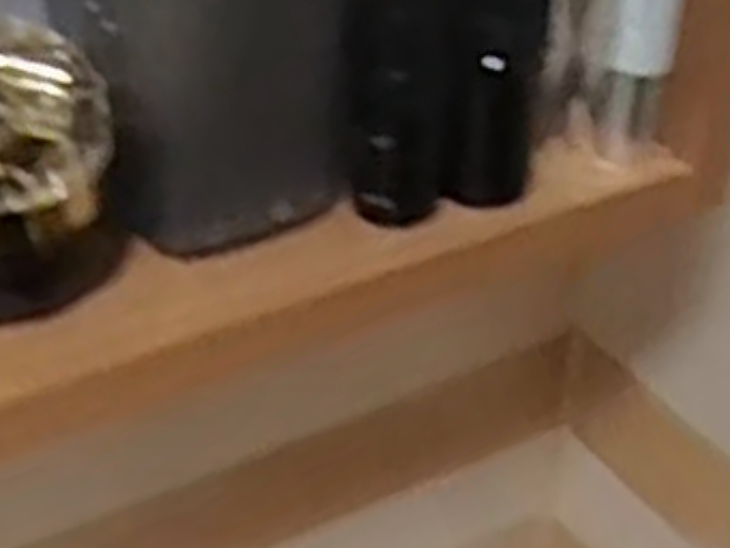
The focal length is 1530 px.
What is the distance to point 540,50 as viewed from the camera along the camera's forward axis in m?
0.361

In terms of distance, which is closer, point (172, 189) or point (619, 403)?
point (172, 189)

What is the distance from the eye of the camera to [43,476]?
0.568 metres

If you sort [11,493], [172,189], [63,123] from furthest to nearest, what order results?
[11,493] > [172,189] > [63,123]

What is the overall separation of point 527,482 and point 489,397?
0.059 metres

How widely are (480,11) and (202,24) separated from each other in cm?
6.5

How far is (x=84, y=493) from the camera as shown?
578 mm

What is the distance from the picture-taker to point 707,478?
0.558m

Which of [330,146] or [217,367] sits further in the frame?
[217,367]

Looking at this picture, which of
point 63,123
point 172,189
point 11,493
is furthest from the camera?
point 11,493

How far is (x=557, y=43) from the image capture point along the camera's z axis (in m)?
0.362

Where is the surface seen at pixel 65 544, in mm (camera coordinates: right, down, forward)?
(-113, 103, 578)

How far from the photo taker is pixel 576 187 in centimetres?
38.1

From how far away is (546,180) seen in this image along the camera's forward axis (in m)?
0.384

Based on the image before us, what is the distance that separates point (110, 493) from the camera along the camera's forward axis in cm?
58.3

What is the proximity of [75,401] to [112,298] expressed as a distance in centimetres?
24.0

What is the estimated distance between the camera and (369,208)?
358 millimetres

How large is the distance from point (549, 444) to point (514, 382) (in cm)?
4.1

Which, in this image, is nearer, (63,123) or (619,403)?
(63,123)

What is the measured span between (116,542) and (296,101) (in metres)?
0.299

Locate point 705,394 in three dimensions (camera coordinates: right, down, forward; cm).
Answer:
(12.3, 4.4, 54.8)

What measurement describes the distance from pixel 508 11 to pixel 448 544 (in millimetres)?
353

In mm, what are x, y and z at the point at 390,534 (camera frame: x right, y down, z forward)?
(11, 110, 644)
